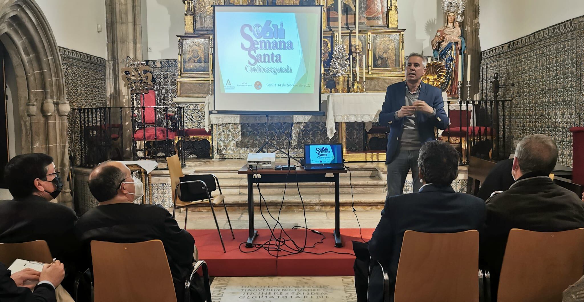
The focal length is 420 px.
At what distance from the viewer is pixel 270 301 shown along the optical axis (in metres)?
2.87

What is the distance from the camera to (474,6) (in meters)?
7.17

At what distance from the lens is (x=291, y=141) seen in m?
7.48

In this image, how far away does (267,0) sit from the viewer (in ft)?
24.9

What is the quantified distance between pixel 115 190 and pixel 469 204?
1589mm

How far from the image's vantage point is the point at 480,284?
6.07ft

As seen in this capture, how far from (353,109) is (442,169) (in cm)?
426

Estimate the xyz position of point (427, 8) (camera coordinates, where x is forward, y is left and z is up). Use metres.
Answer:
(8.05, -2.63, 2.76)

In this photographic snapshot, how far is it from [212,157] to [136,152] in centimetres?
140

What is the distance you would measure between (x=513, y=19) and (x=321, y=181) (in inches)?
163

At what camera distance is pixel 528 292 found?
177 centimetres

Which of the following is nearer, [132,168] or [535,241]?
[535,241]

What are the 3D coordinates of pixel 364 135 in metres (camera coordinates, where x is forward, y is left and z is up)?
(7.20, -1.26, 0.27)

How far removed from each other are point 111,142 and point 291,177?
4.17 m

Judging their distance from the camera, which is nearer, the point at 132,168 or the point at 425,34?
the point at 132,168

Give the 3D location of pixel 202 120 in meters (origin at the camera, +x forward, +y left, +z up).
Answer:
(8.03, 1.72, 0.58)

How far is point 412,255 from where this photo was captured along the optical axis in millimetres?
1726

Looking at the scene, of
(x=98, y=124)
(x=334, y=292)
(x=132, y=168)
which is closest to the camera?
(x=334, y=292)

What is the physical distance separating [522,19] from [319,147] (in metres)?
3.91

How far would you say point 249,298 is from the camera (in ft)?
9.61

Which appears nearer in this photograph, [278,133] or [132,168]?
[132,168]

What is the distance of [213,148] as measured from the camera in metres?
7.26

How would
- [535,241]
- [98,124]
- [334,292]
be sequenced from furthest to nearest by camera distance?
1. [98,124]
2. [334,292]
3. [535,241]
